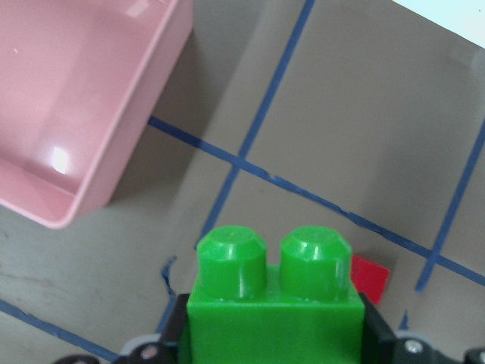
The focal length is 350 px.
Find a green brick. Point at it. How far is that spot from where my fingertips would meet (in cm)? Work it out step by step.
Where the fingertips would meet: at (270, 311), depth: about 16.0 cm
Green brick: at (295, 311), depth: about 13.1 cm
Forward = object depth - fingertip depth = 13.1 - 16.0 = -2.9 cm
Right of the fingertips: about 0.7 cm
Down from the fingertips: about -1.1 cm
Distance = sqrt(forward^2 + right^2 + down^2) = sqrt((-2.9)^2 + 0.7^2 + (-1.1)^2) = 3.2 cm
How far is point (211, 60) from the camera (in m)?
0.378
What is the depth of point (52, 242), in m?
0.365
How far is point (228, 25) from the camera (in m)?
0.380
